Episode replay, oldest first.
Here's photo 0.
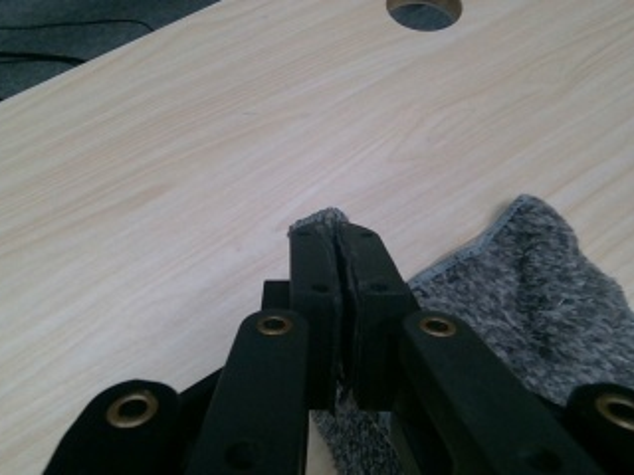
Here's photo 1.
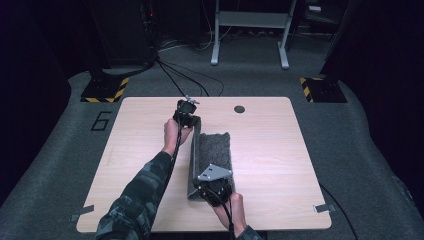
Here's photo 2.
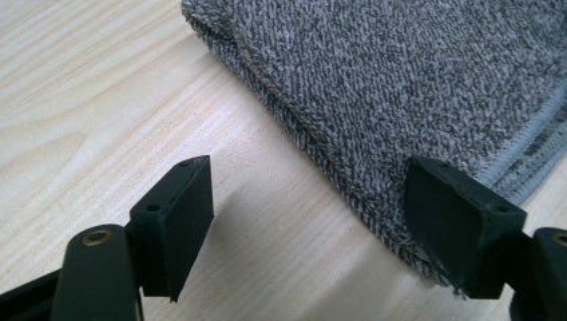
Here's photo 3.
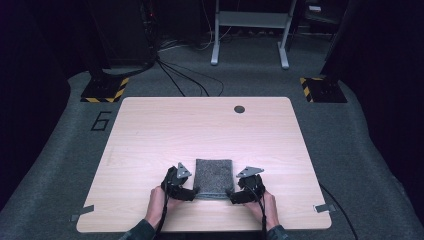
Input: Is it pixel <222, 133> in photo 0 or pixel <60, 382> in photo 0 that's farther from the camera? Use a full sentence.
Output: Of the two, pixel <222, 133> in photo 0 and pixel <60, 382> in photo 0, the farther is pixel <222, 133> in photo 0.
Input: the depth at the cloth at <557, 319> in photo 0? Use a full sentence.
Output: The picture puts the cloth at <557, 319> in photo 0 at a depth of 192 millimetres.
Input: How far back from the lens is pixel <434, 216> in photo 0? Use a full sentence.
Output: As far as I can tell, pixel <434, 216> in photo 0 is 224 millimetres from the camera.
